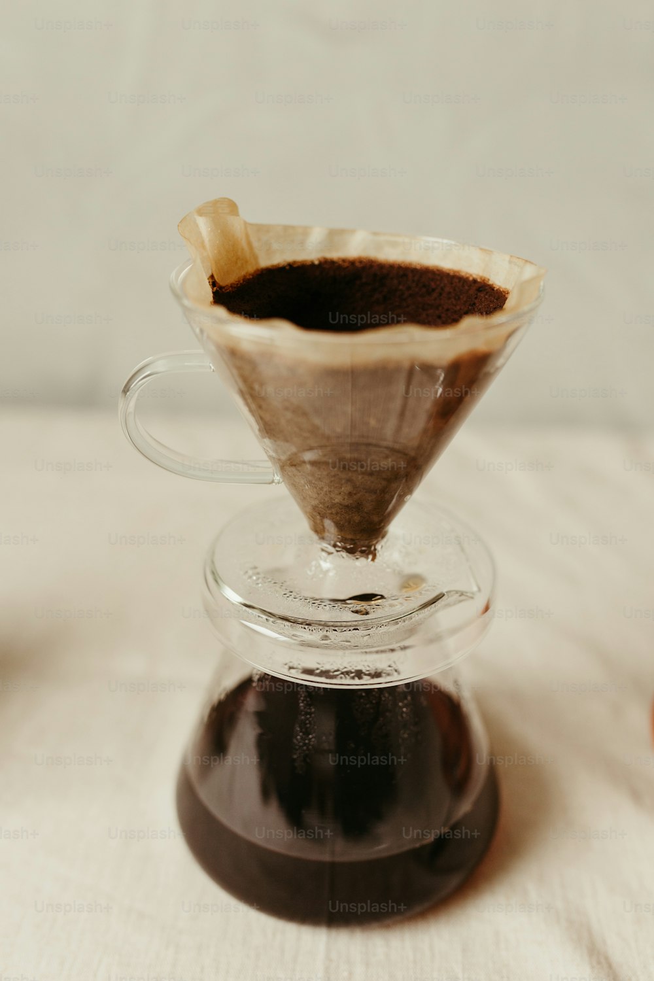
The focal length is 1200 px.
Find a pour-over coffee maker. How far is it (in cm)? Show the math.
Position in the image: (341, 582)
Edge pixels: (336, 233), (341, 920)
Apparent size = √((341 − 336)² + (920 − 233)²) = 687 px
True size ≈ 22.5 cm
Distance = focal length × true size ÷ apparent size = 1200 × 22.5 ÷ 687 = 39.3 cm
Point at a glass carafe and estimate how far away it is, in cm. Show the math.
Position in the image: (342, 730)
Edge pixels: (325, 921), (407, 506)
Apparent size = √((407 − 325)² + (921 − 506)²) = 423 px
True size ≈ 14.1 cm
Distance = focal length × true size ÷ apparent size = 1200 × 14.1 ÷ 423 = 40.0 cm
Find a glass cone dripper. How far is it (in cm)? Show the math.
Position in the image: (351, 378)
Edge pixels: (180, 229), (445, 443)
Apparent size = √((445 − 180)² + (443 − 229)²) = 341 px
True size ≈ 9.7 cm
Distance = focal length × true size ÷ apparent size = 1200 × 9.7 ÷ 341 = 34.1 cm
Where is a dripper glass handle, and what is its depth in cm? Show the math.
Position in the image: (166, 451)
Edge pixels: (133, 373), (235, 482)
Apparent size = √((235 − 133)² + (482 − 373)²) = 149 px
True size ≈ 4.9 cm
Distance = focal length × true size ÷ apparent size = 1200 × 4.9 ÷ 149 = 39.5 cm
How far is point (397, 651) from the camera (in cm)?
37.9
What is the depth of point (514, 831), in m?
0.440
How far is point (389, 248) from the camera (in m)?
0.384
